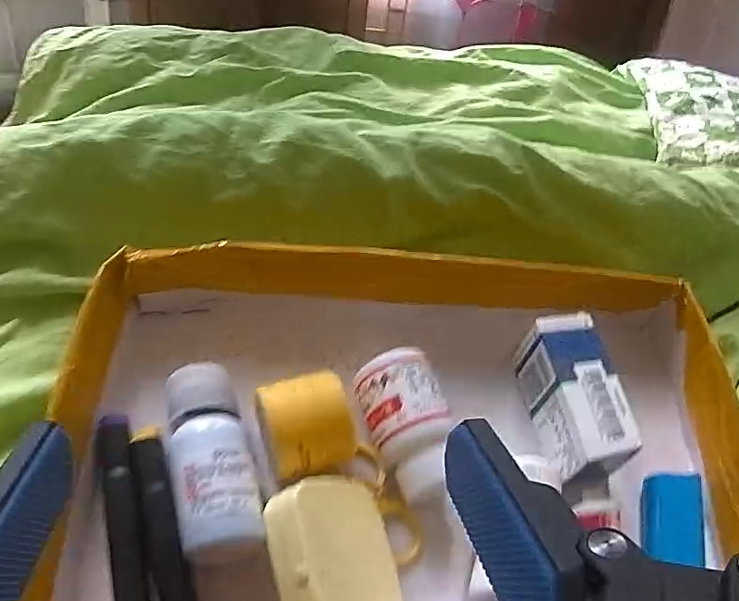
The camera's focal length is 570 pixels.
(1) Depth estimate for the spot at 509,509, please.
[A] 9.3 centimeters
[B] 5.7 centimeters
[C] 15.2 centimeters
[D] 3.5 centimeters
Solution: [A]
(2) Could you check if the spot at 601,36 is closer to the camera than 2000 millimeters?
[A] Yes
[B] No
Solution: [A]
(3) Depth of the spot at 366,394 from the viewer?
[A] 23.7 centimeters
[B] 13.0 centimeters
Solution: [A]
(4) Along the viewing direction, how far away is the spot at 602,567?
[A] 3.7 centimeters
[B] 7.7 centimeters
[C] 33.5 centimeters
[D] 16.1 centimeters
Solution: [B]
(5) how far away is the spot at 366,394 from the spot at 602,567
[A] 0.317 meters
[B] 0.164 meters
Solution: [B]
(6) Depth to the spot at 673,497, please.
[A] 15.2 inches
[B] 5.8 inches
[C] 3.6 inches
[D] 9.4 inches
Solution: [D]
